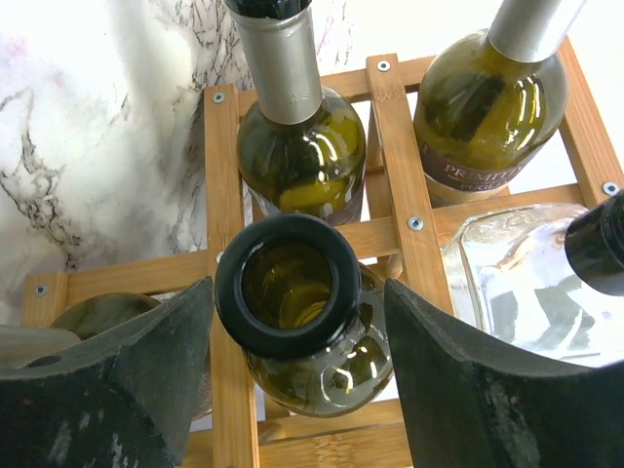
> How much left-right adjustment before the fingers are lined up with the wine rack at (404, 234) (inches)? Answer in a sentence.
The sideways correction needed to align the end effector with the wine rack at (404, 234) is 2.1 inches to the right.
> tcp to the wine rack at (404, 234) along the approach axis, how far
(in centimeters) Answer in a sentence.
The fingertips would draw even with the wine rack at (404, 234) after a forward move of 5.1 centimeters.
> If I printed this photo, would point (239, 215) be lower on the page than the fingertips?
No.
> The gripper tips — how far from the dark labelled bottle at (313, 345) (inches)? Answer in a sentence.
The straight-line distance between the gripper tips and the dark labelled bottle at (313, 345) is 1.6 inches.
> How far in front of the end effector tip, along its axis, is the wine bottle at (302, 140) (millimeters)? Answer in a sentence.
Along the gripper's pointing direction, the wine bottle at (302, 140) lies ahead of the fingertips by 75 millimeters.
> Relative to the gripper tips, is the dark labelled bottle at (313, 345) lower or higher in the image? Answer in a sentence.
In the image, the dark labelled bottle at (313, 345) appears lower than the gripper tips.
